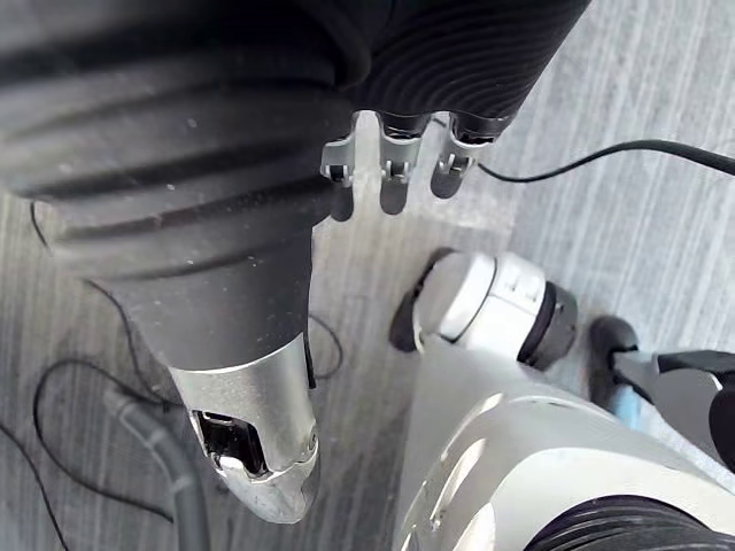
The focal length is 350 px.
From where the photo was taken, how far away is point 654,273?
0.571m

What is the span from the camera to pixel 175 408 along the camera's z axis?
2.269ft

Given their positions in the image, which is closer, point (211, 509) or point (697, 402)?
point (697, 402)

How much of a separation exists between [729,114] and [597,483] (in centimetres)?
72.1

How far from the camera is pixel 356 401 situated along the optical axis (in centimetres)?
64.1

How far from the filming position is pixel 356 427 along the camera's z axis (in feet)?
2.117

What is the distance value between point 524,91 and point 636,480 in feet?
0.524

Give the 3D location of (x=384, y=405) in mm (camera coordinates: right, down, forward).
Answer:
(48, 213, 635)

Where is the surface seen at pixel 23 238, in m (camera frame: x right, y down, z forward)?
(-0.692, -0.105, 0.717)

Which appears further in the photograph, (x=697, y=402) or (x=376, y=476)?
(x=376, y=476)

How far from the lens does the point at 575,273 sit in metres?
0.583

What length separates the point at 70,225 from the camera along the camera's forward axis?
0.160 ft

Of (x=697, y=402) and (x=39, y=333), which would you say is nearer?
(x=697, y=402)

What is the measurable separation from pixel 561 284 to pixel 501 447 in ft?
1.652

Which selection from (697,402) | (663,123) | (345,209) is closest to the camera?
(345,209)

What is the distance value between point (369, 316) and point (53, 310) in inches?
25.76

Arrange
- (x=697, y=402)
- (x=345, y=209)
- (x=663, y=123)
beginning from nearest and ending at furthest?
(x=345, y=209), (x=697, y=402), (x=663, y=123)

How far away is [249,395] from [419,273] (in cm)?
55.7

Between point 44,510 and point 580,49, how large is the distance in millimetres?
1382

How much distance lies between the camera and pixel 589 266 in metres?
0.580

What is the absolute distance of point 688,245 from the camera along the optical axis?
0.561m

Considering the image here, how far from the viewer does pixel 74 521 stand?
29.51 inches

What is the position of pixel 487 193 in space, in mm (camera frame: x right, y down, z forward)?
(218, -161, 587)
